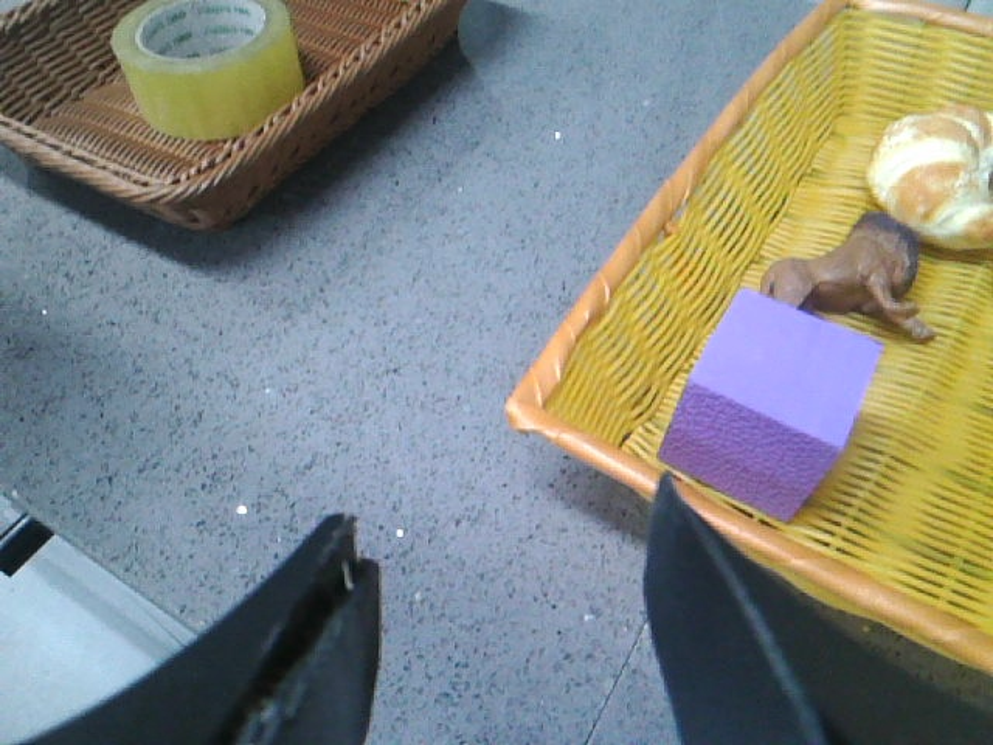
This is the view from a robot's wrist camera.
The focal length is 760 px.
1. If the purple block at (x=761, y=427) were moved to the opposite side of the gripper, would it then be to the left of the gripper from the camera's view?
Yes
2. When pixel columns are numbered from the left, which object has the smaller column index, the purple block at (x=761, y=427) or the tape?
The tape
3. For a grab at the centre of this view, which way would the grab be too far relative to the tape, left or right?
Right
